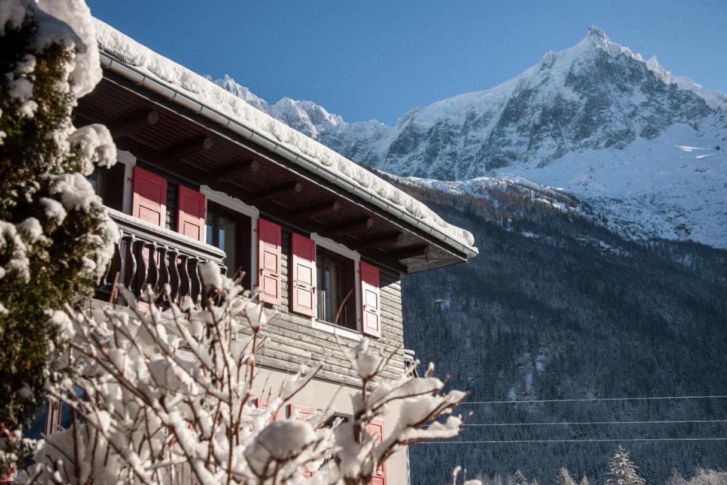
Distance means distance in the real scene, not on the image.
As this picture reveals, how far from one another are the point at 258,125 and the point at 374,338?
4.14 meters

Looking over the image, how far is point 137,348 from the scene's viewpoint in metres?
3.29

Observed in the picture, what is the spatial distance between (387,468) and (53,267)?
8.18m

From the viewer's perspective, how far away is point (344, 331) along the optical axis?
34.3 ft

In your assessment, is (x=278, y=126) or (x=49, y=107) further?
(x=278, y=126)

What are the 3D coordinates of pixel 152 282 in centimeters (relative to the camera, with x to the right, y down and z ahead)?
(-198, 37, 738)

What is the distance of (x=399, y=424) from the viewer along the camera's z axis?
2801 millimetres

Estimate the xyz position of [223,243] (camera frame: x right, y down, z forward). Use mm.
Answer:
(-1669, 18, 9387)

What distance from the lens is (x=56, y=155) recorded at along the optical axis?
12.4 ft

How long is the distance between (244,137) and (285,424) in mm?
6107

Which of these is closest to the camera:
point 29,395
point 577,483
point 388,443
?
point 388,443

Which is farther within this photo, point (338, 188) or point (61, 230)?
point (338, 188)

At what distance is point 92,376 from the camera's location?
3.76m

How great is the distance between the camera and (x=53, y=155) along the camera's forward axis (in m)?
3.76

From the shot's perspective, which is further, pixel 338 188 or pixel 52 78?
pixel 338 188

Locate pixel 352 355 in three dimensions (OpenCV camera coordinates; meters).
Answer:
(-0.04, 0.39, 2.73)

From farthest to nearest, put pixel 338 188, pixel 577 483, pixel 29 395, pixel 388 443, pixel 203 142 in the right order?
pixel 577 483 → pixel 338 188 → pixel 203 142 → pixel 29 395 → pixel 388 443

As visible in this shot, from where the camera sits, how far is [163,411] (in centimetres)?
308

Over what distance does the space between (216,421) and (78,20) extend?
7.76 feet

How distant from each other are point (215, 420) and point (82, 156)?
165 centimetres

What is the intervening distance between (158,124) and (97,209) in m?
4.12

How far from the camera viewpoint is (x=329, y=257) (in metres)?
11.0

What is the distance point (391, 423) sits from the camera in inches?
431
